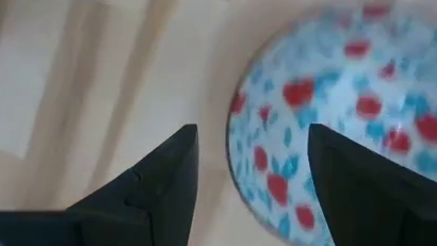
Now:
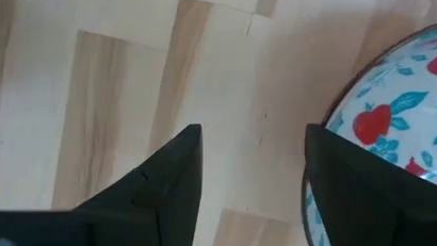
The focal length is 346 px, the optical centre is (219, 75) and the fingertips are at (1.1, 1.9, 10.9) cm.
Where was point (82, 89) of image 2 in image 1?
[69, 40]
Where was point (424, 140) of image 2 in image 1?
[337, 108]
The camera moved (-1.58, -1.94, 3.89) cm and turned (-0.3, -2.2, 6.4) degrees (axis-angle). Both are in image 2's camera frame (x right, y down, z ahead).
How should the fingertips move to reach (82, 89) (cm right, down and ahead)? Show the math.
Match in image 1: (69, 40)
Lens distortion: small
Without the rotation = (69, 40) rotated by (0.3, 2.2, -6.4) degrees = (81, 55)
Parallax in y = 55 − 89 = -34 px
Pixels from centre = 55 − 75 = -20 px
Depth = (focal length × move down − pixels from centre × move ahead) ÷ parallax = (346 × (-1.94) − (-20) × 3.89) ÷ (-34) = (-671.24 − (-77.8)) ÷ (-34) = -593.44 ÷ (-34) = 17.5 cm
Right of the camera = (x − centre x) × depth ÷ focal length = (82 − 219) × 17.5 ÷ 346 = -6.9 cm
Down from the camera = (y − centre y) × depth ÷ focal length = (89 − 75) × 17.5 ÷ 346 = 0.7 cm
Offset = (right, down, depth) − fingertips = (-6.9, 0.7, 17.5) − (1.1, 1.9, 10.9) = (-8.0, -1.2, 6.6) cm
Between the fingers? no
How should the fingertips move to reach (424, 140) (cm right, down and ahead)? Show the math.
Match in image 1: (337, 108)
Lens distortion: small
Without the rotation = (337, 108) rotated by (0.3, 2.2, -6.4) degrees = (355, 92)
Parallax in x = 355 − 424 = -69 px
Pixels from centre = 355 − 219 = 136 px
Depth = (focal length × move right − pixels from centre × move ahead) ÷ parallax = (346 × (-1.58) − 136 × 3.89) ÷ (-69) = (-546.68 − 529.04) ÷ (-69) = -1075.72 ÷ (-69) = 15.6 cm
Right of the camera = (x − centre x) × depth ÷ focal length = (424 − 219) × 15.6 ÷ 346 = 9.2 cm
Down from the camera = (y − centre y) × depth ÷ focal length = (140 − 75) × 15.6 ÷ 346 = 2.9 cm
Offset = (right, down, depth) − fingertips = (9.2, 2.9, 15.6) − (1.1, 1.9, 10.9) = (8.1, 1.0, 4.7) cm
Between the fingers? no
